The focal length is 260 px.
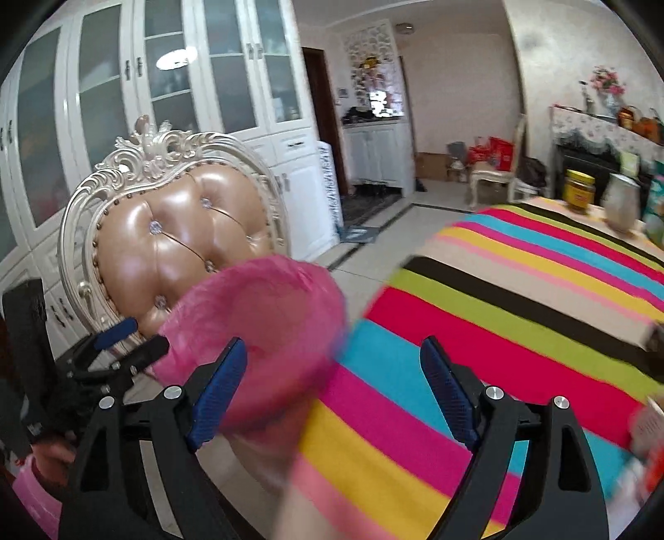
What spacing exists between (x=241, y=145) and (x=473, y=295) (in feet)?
1.93

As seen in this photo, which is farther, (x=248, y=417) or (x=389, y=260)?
(x=389, y=260)

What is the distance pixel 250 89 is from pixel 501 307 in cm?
164.6

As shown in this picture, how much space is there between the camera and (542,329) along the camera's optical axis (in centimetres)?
21.9

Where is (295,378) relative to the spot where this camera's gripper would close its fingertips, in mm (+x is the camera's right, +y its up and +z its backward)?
(-34, -52, -74)

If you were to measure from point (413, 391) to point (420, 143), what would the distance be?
4.24 metres

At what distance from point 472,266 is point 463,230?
12.4 centimetres

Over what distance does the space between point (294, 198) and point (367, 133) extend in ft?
5.88

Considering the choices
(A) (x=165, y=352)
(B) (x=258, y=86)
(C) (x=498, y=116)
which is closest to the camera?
(A) (x=165, y=352)

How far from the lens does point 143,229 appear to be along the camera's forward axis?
1.152ft

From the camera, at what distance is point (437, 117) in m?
3.13

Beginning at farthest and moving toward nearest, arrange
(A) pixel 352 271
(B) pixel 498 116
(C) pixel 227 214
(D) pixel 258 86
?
1. (B) pixel 498 116
2. (A) pixel 352 271
3. (D) pixel 258 86
4. (C) pixel 227 214

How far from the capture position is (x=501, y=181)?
2.05 m

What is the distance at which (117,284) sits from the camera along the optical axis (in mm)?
310

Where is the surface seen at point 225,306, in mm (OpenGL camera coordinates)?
(-163, -48, -360)

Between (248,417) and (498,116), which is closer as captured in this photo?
(248,417)

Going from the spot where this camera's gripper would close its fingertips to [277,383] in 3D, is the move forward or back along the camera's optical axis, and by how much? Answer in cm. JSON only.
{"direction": "forward", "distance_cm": 6.4}

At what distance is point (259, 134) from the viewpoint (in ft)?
4.45

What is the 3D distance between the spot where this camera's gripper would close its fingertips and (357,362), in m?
0.13

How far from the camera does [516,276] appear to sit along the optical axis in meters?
0.30

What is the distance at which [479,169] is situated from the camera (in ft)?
7.28

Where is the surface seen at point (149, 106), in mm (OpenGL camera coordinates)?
(-907, 826, -799)

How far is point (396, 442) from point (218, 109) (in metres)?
1.56

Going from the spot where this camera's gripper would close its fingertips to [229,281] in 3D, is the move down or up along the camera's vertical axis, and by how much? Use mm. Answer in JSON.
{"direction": "up", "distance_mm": 27}

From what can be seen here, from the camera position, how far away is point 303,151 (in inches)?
65.60

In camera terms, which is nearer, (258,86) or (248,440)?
(248,440)

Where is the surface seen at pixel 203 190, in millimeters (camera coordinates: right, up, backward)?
(-266, 172, -455)
